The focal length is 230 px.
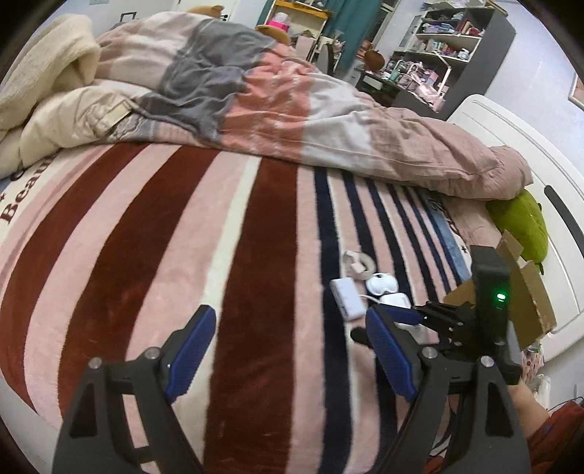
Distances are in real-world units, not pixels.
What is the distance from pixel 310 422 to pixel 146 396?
169 millimetres

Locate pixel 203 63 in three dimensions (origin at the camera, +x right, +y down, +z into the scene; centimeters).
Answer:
(-19.0, -39.7, 33.5)

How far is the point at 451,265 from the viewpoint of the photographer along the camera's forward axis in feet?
1.38

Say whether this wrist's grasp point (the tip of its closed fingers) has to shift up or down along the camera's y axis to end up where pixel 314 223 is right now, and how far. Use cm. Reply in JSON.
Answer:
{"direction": "up", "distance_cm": 6.9}

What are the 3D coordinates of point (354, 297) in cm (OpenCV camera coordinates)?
(7.6, 6.1, 25.7)

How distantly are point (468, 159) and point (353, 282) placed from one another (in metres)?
0.51

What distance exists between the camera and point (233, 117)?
34.7cm

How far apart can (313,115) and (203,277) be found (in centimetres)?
37.2

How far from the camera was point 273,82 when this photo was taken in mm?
347

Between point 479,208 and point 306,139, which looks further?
point 479,208

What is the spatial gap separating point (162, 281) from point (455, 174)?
0.65 m

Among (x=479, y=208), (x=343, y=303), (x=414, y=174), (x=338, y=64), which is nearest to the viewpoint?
(x=343, y=303)

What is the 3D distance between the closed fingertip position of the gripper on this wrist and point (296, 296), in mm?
112

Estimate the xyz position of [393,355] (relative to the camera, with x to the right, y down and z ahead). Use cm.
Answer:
(4.3, 4.5, 7.9)

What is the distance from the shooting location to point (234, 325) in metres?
0.20

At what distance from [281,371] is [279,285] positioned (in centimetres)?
9.3

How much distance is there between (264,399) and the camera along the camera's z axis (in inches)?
6.32

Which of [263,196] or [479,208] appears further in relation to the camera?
[479,208]

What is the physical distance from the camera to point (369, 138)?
0.43 metres

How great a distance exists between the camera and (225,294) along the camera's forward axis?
21.2 centimetres

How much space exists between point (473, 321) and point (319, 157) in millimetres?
384

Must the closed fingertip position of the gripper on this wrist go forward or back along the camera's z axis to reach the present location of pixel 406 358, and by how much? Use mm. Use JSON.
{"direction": "back", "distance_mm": 60}

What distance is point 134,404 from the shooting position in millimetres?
114

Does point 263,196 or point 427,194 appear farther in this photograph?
point 427,194

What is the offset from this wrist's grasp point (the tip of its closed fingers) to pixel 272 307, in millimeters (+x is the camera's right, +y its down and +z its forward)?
(-19, 27, 91)

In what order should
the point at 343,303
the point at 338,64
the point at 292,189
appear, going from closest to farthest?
the point at 343,303, the point at 292,189, the point at 338,64

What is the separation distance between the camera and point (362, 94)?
0.56 metres
